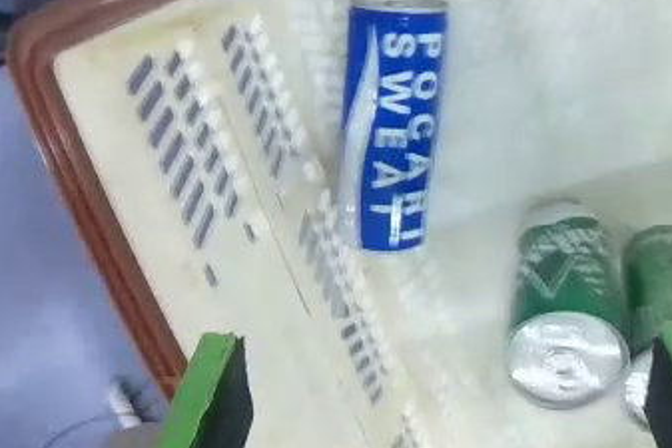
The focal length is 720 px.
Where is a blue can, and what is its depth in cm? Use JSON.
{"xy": [393, 60], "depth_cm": 34.6}
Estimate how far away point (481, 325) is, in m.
0.434
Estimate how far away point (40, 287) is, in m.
1.613
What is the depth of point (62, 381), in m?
1.699
